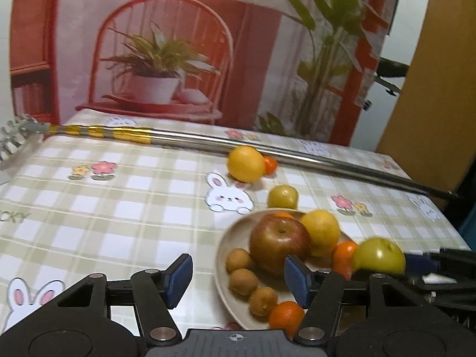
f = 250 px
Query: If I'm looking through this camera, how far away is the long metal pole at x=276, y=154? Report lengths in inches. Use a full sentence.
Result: In camera coordinates, the long metal pole at x=276, y=154 has a depth of 18.6 inches.
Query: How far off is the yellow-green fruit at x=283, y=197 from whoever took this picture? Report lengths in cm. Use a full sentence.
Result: In camera coordinates, the yellow-green fruit at x=283, y=197 has a depth of 34.0 centimeters.
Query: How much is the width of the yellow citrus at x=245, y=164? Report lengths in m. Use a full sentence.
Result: The yellow citrus at x=245, y=164 is roughly 0.060 meters across.
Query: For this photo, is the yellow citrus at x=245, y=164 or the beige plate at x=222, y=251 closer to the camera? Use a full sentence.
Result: In the comparison between the yellow citrus at x=245, y=164 and the beige plate at x=222, y=251, the closer to the camera is the beige plate.
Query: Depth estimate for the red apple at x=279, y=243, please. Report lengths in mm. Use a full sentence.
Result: From the viewpoint of this photo, the red apple at x=279, y=243 is 238 millimeters away.
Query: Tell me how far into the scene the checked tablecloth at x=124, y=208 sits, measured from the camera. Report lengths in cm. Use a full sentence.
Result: The checked tablecloth at x=124, y=208 has a depth from the camera of 31.0 centimeters.
